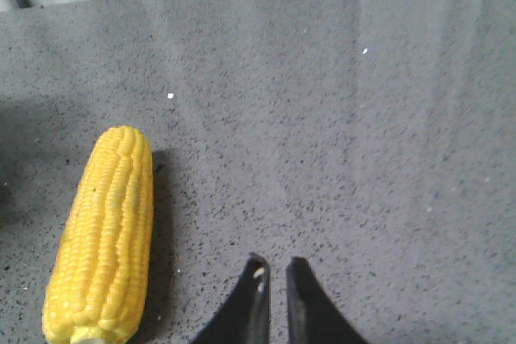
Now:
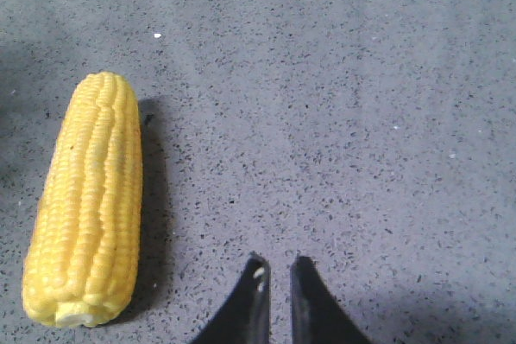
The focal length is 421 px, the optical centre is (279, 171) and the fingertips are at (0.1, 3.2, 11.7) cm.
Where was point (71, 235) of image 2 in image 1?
[90, 265]
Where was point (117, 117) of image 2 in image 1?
[135, 165]
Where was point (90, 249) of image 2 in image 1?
[107, 279]
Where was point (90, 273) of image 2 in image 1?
[106, 300]
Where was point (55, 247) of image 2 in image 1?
[76, 276]
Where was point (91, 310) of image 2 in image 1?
[103, 335]
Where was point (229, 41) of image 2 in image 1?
[234, 103]
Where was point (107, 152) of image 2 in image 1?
[125, 195]
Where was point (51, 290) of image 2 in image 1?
[70, 314]
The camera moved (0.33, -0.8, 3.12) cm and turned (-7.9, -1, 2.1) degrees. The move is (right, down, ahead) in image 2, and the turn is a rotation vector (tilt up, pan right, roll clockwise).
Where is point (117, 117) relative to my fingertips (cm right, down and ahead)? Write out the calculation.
In image 1: (135, 165)
Lens distortion: small
With the camera's turn undone = (135, 165) rotated by (7.9, 1, -2.1) degrees = (140, 112)
Disparity in x = 140 - 117 = 23 px
Pixels from centre = 140 - 279 = -139 px
Depth = (focal length × move right - pixels from centre × move ahead) / disparity = (421 × 0.33 - (-139) × 3.12) / 23 = (138.93 - (-433.68)) / 23 = 572.61 / 23 = 24.9 cm
Right of the camera = (x - centre x) × depth / focal length = (117 - 279) × 24.9 / 421 = -9.6 cm
Down from the camera = (y - centre y) × depth / focal length = (117 - 171) × 24.9 / 421 = -3.2 cm
From the fingertips = (right, down, depth) - fingertips = (-9.6, -3.2, 24.9) - (0.1, 3.2, 11.7) = (-9.7, -6.4, 13.2) cm
Would the fingertips close on that exact spot? no
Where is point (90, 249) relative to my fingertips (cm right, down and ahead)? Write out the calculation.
In image 1: (107, 279)
Lens distortion: small
With the camera's turn undone = (107, 279) rotated by (7.9, 1, -2.1) degrees = (123, 224)
Disparity in x = 123 - 90 = 33 px
Pixels from centre = 123 - 279 = -156 px
Depth = (focal length × move right - pixels from centre × move ahead) / disparity = (421 × 0.33 - (-156) × 3.12) / 33 = (138.93 - (-486.72)) / 33 = 625.65 / 33 = 19.0 cm
Right of the camera = (x - centre x) × depth / focal length = (90 - 279) × 19.0 / 421 = -8.5 cm
Down from the camera = (y - centre y) × depth / focal length = (249 - 171) × 19.0 / 421 = 3.5 cm
From the fingertips = (right, down, depth) - fingertips = (-8.5, 3.5, 19.0) - (0.1, 3.2, 11.7) = (-8.6, 0.3, 7.3) cm
Would the fingertips close on that exact spot? no
